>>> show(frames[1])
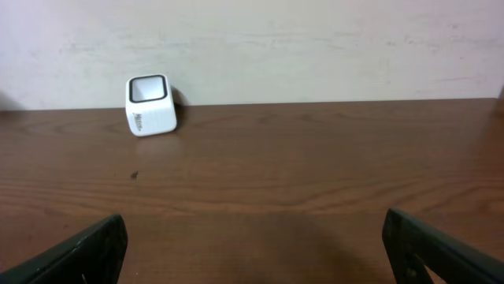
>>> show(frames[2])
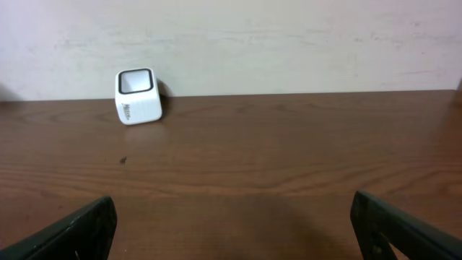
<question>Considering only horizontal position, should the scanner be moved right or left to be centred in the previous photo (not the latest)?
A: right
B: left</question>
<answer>A: right</answer>
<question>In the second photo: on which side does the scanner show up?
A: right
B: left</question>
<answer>B: left</answer>
